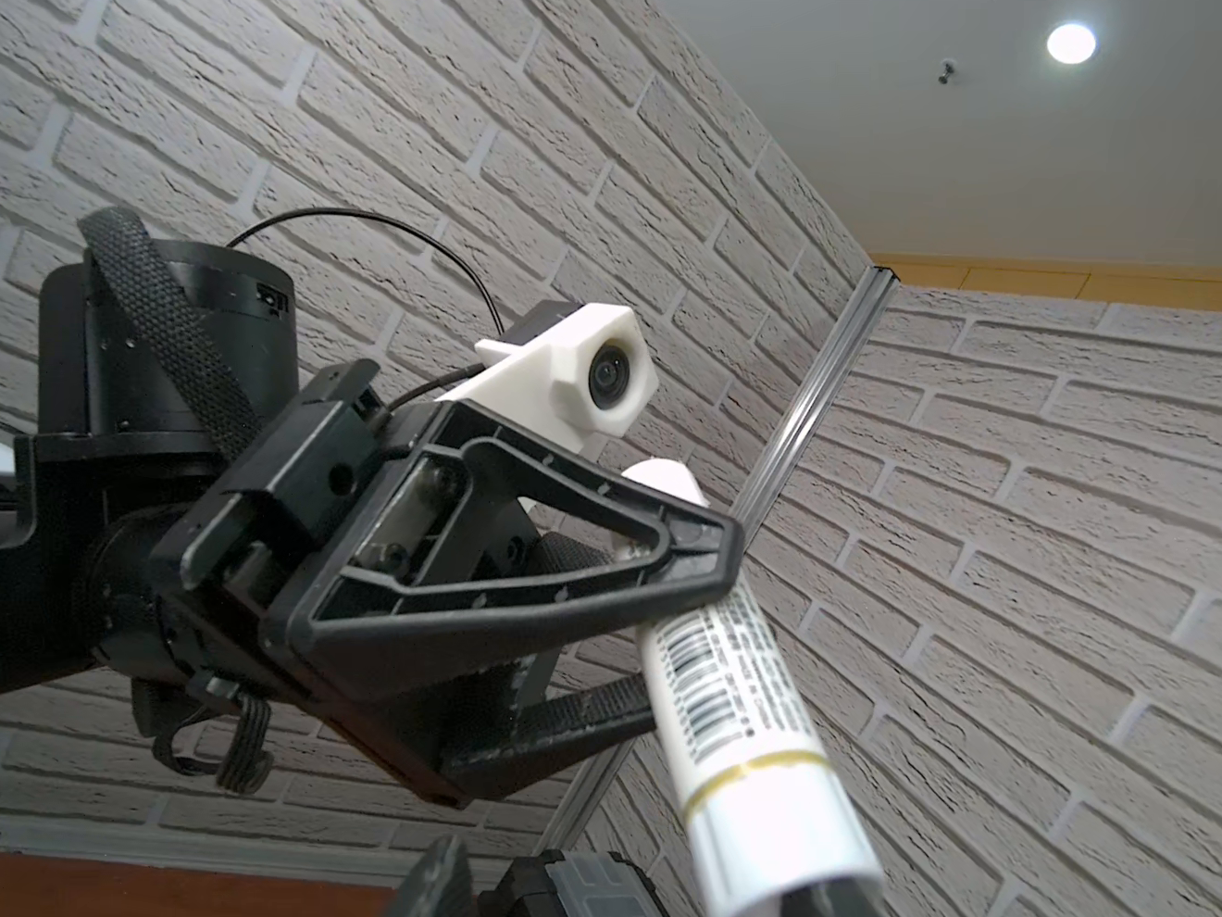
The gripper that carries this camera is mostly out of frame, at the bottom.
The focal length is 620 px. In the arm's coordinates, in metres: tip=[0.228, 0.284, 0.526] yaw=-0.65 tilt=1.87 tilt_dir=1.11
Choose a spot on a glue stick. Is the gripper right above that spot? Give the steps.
Glue stick: at (727, 656)
Going straight down, the gripper lands at: (635, 872)
Error right in the picture ~ -0.001 m
Error up in the picture ~ 0.014 m
Picture right, in the arm's axes = (cos(yaw), sin(yaw)) = (cos(-0.65), sin(-0.65)) = (0.796, -0.605)
Picture up, in the arm's axes = (-sin(yaw), cos(yaw)) = (0.605, 0.796)
Move = error right * picture right + error up * picture up = -0.001 * (0.796, -0.605) + 0.014 * (0.605, 0.796) = (0.008, 0.012) m
New position = tip + move = (0.228, 0.284) + (0.008, 0.012) = (0.236, 0.296) m
Length of the move = sqrt(0.008**2 + 0.012**2) = 0.014 m
Lined up (within 0.02 m)? 0.014 < 0.02, so yes
